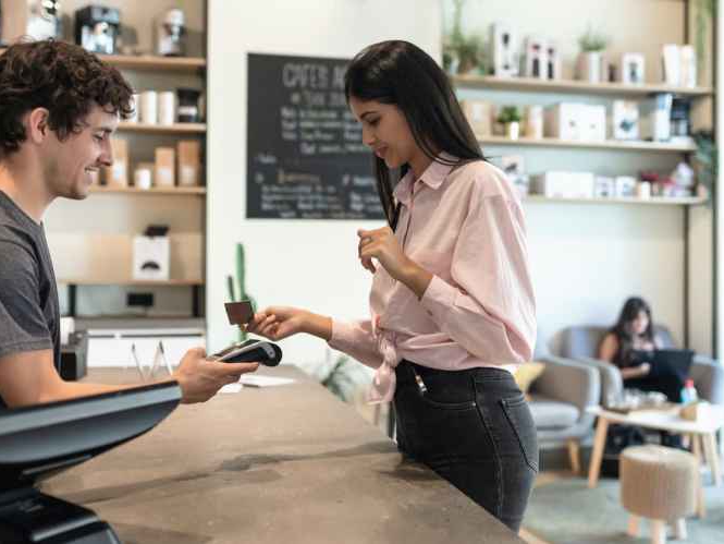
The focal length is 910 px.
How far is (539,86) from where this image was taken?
5.60 meters

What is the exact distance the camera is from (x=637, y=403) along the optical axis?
475 centimetres

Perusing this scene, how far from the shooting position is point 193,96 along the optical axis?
5012 millimetres

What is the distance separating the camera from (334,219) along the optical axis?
16.9 ft

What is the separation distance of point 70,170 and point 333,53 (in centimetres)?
400

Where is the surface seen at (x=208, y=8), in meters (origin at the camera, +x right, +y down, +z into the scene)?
(-0.83, -1.43, 4.95)

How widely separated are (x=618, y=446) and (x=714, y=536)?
42.0 inches

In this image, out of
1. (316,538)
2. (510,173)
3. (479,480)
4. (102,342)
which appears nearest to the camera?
(316,538)

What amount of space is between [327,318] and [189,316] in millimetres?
3393

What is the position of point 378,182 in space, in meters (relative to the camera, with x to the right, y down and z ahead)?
(0.03, -0.19, 1.89)

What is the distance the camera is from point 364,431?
1847mm

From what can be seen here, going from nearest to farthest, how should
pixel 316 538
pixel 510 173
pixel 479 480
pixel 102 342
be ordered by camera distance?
pixel 316 538 → pixel 479 480 → pixel 102 342 → pixel 510 173

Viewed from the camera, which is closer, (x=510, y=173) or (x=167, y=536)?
(x=167, y=536)

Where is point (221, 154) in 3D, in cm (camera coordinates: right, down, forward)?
(-76, -64, 498)

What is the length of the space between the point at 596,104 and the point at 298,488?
16.2ft

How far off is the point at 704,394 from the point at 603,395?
647 mm

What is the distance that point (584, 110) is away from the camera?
18.3ft

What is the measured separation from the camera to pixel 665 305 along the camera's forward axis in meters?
5.97

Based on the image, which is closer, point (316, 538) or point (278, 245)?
point (316, 538)

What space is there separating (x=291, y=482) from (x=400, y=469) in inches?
7.7

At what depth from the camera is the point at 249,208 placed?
16.5 ft

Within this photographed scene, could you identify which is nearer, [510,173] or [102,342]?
[102,342]

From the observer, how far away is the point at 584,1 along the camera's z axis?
5863 millimetres
